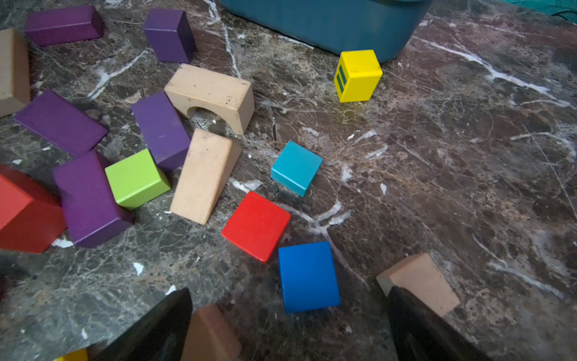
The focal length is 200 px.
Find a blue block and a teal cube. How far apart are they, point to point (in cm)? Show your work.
Blue block: at (307, 277), depth: about 10.6 cm
Teal cube: at (296, 167), depth: about 14.9 cm
Difference across the image: about 5.7 cm
Depth difference = 14.9 - 10.6 = 4.3 cm
Distance = sqrt(difference across the image^2 + depth difference^2) = sqrt(5.7^2 + 4.3^2) = 7.1 cm
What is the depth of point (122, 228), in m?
0.138
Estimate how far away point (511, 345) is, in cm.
12.4
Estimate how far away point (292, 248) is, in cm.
11.1
